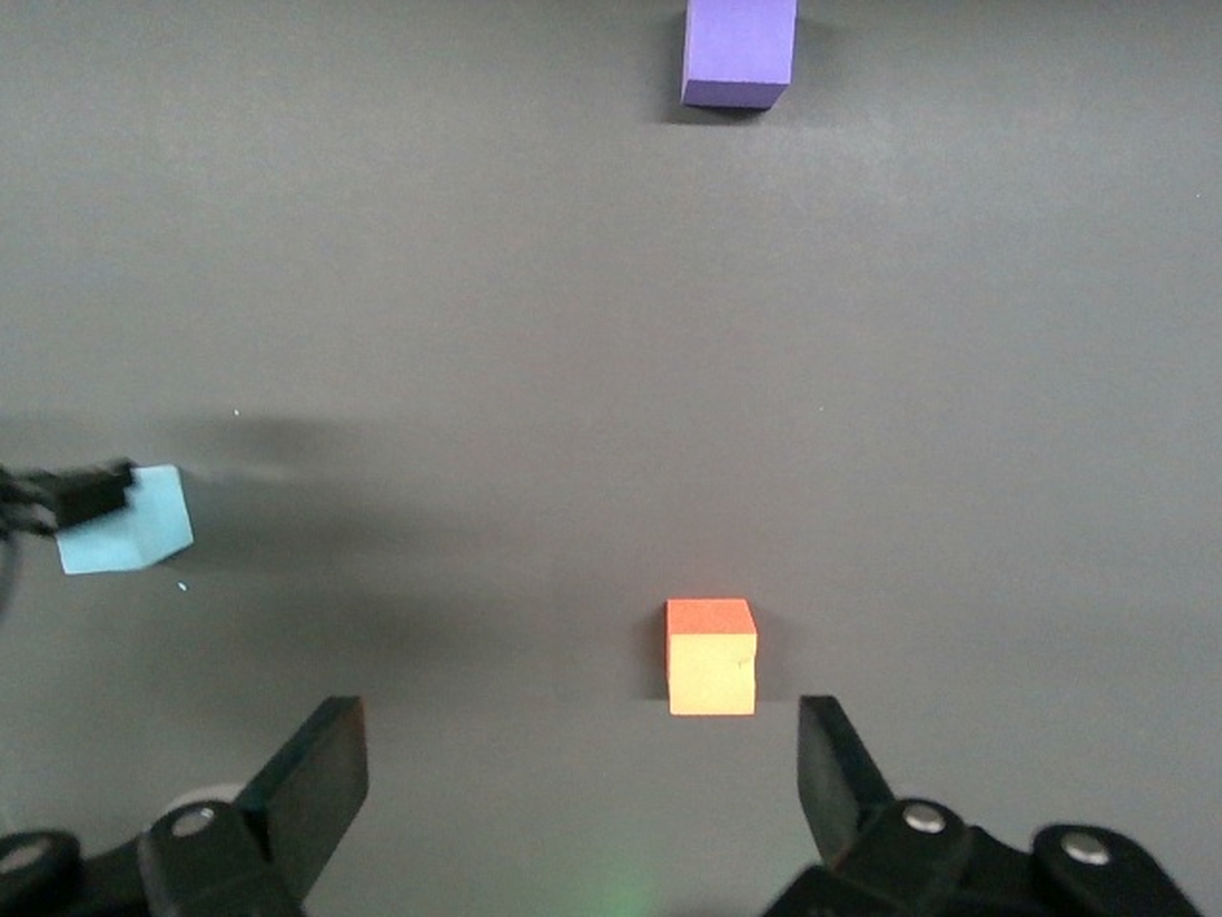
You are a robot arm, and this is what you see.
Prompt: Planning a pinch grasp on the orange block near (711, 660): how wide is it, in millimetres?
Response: About 63 mm

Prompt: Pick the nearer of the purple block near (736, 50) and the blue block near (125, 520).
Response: The purple block

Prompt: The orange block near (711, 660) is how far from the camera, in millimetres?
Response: About 522 mm

